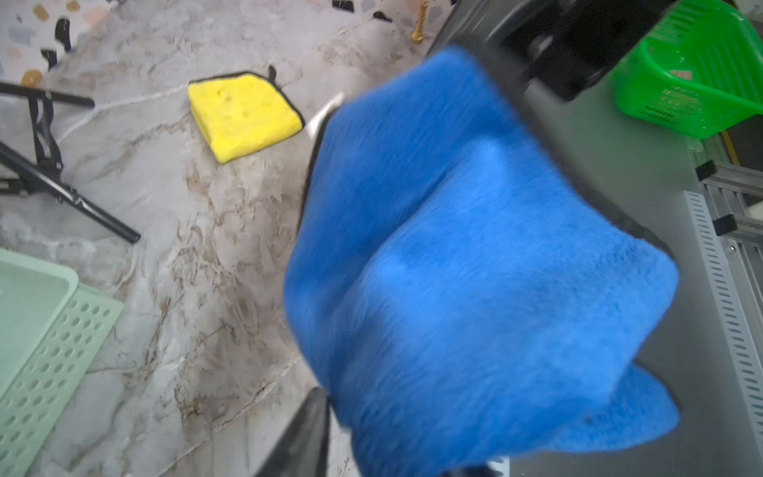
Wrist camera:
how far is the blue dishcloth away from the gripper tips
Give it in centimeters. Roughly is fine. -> 6 cm
